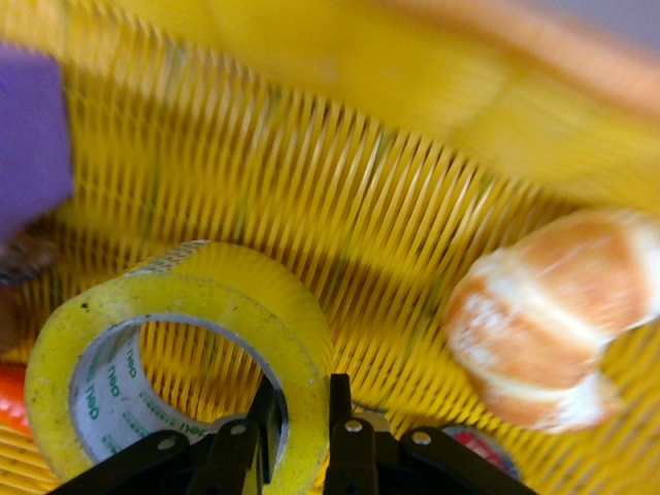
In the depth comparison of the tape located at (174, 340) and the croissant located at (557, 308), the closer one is the croissant.
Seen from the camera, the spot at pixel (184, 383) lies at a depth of 8.8 inches.
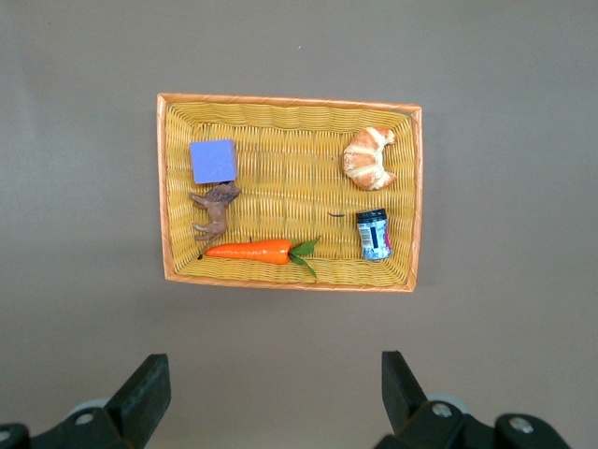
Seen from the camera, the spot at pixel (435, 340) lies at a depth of 24.9 inches.
